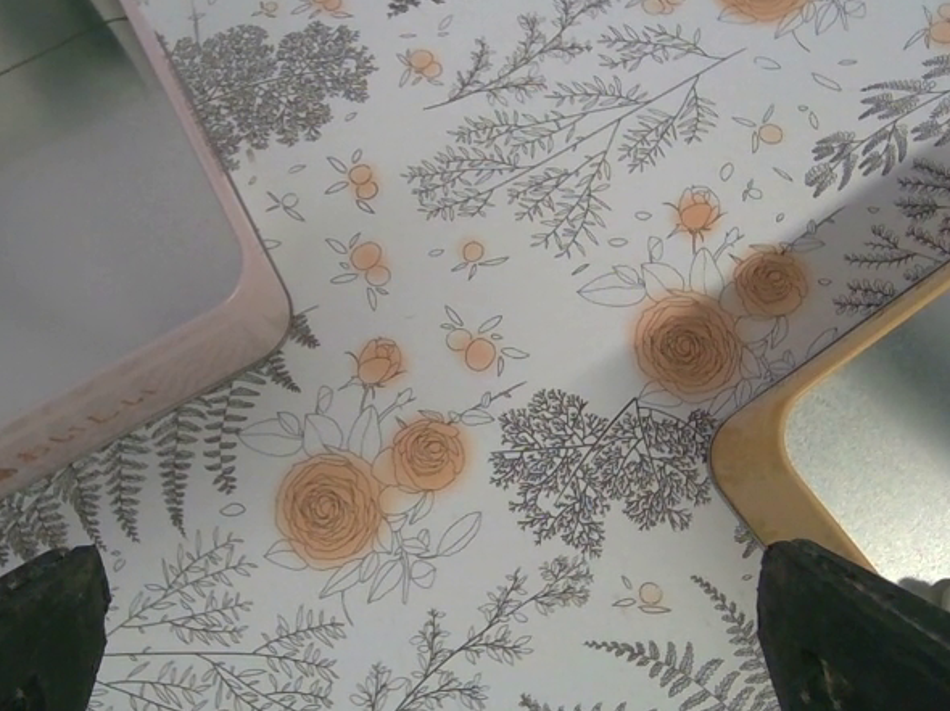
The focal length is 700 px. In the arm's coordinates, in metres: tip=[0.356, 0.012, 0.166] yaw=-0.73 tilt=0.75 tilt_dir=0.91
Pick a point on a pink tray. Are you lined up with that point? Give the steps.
Pink tray: at (213, 335)
Going straight down, the gripper lands at: (461, 566)
Gap right in the image ≈ -0.079 m
Gap up in the image ≈ 0.074 m
Image right, in the arm's axes = (cos(yaw), sin(yaw)) = (cos(-0.73), sin(-0.73)) = (0.745, -0.667)
Image up, in the arm's axes = (-sin(yaw), cos(yaw)) = (0.667, 0.745)
Move = gap right × image right + gap up × image up = -0.079 × (0.745, -0.667) + 0.074 × (0.667, 0.745) = (-0.009, 0.108) m
New position = tip + move = (0.356, 0.012) + (-0.009, 0.108) = (0.347, 0.120) m
Distance to move = √((-0.009)² + 0.108²) = 0.108 m
Lined up (within 0.02 m)? 0.108 ≥ 0.02, so no
